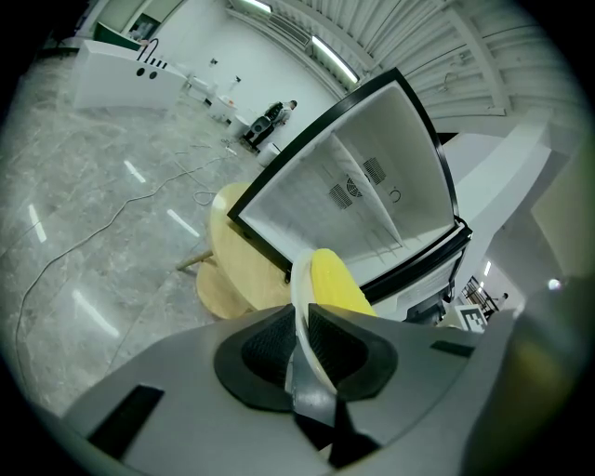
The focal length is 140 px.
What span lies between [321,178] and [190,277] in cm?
94.7

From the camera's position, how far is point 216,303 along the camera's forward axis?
0.563 m

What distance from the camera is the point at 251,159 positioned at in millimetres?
2640

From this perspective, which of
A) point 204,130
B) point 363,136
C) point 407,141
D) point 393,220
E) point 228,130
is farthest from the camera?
point 228,130

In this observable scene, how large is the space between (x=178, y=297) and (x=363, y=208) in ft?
3.442

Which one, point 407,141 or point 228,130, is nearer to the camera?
point 407,141

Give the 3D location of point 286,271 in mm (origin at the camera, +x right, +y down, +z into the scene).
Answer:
(-34, 89, 373)

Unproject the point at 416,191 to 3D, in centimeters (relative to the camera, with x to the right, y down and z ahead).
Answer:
(37.7, -15.3, 36.5)

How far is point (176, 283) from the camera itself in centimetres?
65.9

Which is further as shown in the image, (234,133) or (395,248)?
(234,133)

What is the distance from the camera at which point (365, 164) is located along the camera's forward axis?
1.323ft

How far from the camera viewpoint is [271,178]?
0.254m

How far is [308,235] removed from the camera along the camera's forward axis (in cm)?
52.5

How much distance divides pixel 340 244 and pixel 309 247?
16.0cm

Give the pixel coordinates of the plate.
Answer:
(299,279)

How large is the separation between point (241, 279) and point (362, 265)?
0.363m

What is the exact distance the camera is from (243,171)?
6.726ft

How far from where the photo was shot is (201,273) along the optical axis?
585mm
